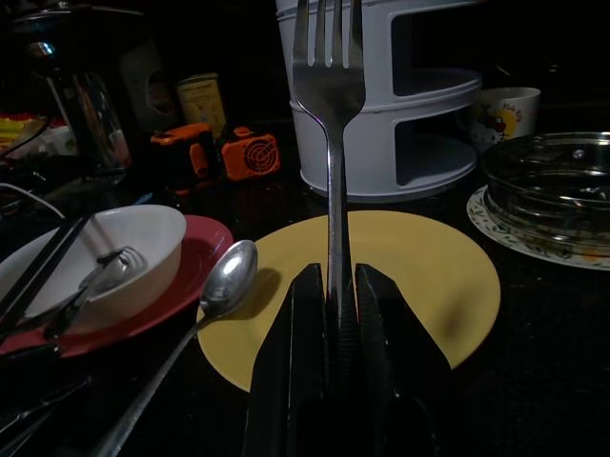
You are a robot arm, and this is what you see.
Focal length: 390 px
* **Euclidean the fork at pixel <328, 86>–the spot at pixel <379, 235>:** 24 centimeters
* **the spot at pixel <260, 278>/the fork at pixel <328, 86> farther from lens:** the spot at pixel <260, 278>
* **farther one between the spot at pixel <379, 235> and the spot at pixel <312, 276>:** the spot at pixel <379, 235>
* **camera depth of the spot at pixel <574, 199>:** 29 centimeters
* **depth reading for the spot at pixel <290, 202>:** 49 centimeters
